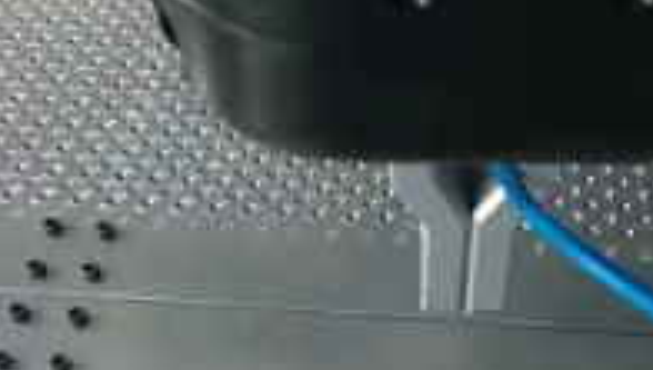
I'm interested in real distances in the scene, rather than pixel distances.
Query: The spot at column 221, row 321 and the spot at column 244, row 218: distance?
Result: About 2.9 in.
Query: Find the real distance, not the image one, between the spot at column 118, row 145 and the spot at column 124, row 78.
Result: About 2.4 in.
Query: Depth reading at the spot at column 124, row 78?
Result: About 26.6 in.
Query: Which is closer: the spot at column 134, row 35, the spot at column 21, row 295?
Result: The spot at column 21, row 295.
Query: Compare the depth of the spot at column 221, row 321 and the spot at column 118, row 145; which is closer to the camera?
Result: The spot at column 221, row 321.
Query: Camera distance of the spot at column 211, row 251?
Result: About 22.5 in.
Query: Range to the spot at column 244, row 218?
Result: About 23.2 in.
